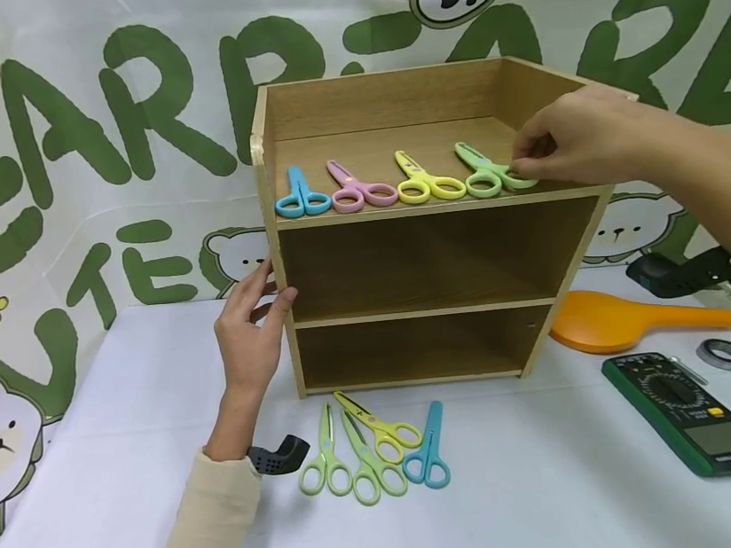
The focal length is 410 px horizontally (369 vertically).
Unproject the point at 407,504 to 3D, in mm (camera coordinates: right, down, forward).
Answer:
(44, 280, 456)

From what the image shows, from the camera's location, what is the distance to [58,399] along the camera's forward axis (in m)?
0.542

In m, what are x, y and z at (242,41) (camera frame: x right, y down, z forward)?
(-0.151, -0.318, 0.495)

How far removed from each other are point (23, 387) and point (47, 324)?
0.326ft

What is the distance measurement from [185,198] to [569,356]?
0.643 meters

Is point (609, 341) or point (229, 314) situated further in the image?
point (609, 341)

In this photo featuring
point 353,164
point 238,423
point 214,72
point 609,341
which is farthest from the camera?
point 609,341

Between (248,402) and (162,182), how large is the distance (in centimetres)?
42.9

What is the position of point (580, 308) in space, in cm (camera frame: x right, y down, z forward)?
(33.2, 6.2, 71.7)

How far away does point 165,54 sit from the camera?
1.609ft

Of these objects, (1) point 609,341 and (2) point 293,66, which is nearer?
(2) point 293,66

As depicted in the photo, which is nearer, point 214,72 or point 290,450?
point 290,450

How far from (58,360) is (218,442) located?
0.389m

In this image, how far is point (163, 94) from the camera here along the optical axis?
1.697 ft

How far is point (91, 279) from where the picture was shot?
602mm

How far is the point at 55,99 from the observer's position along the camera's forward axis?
0.490 metres

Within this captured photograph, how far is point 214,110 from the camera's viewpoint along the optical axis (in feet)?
1.796

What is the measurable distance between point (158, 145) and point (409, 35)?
0.373m

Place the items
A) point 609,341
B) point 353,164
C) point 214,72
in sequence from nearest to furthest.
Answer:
1. point 353,164
2. point 214,72
3. point 609,341

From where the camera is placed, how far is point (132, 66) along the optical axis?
1.608ft

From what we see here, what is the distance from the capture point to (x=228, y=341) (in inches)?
15.46

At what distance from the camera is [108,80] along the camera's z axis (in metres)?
0.497

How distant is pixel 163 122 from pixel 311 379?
18.73 inches
